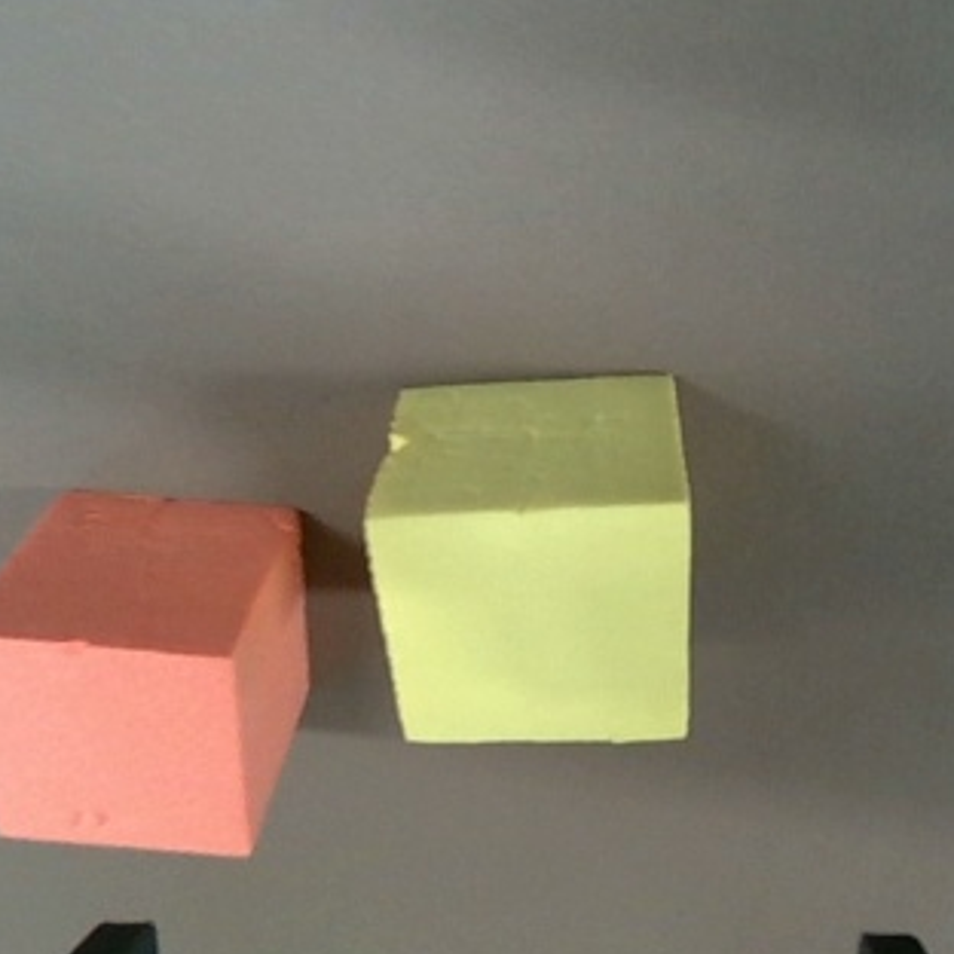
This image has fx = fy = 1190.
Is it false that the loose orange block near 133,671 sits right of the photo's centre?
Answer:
Yes
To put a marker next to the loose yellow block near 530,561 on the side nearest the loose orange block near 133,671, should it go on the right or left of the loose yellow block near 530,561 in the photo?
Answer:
Left
